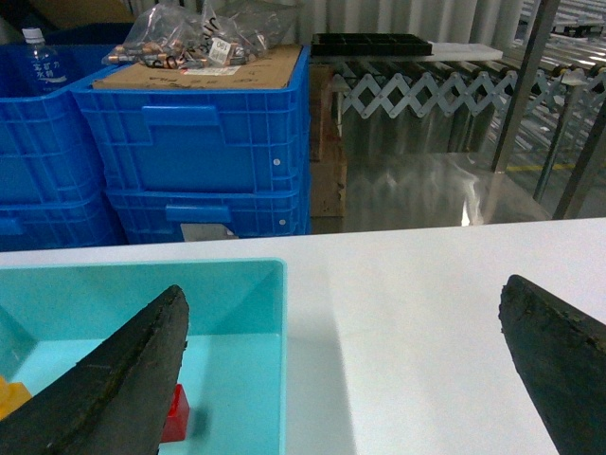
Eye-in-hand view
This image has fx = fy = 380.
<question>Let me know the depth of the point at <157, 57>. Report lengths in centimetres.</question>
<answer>about 68.8 cm</answer>
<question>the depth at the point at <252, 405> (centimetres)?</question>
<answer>about 35.3 cm</answer>
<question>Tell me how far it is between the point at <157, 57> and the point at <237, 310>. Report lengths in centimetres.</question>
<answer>about 53.5 cm</answer>
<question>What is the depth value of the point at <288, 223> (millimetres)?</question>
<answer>about 632 mm</answer>
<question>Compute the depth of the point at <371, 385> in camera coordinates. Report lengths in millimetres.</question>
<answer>about 375 mm</answer>
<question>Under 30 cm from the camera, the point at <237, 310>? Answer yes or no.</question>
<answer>no</answer>
